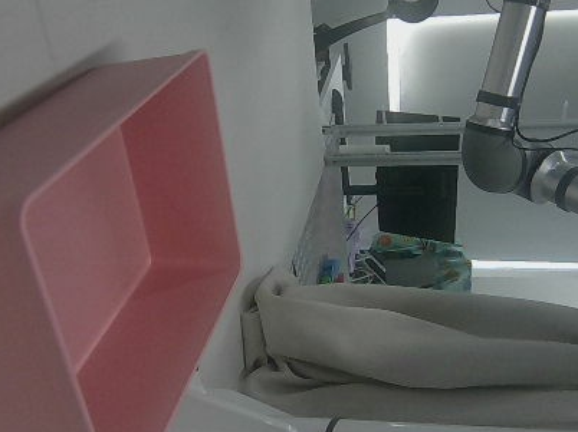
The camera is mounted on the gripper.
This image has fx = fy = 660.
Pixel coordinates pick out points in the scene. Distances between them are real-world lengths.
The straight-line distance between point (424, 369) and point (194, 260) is 47 cm.
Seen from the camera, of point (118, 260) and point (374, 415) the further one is point (374, 415).
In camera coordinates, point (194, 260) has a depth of 72 cm.
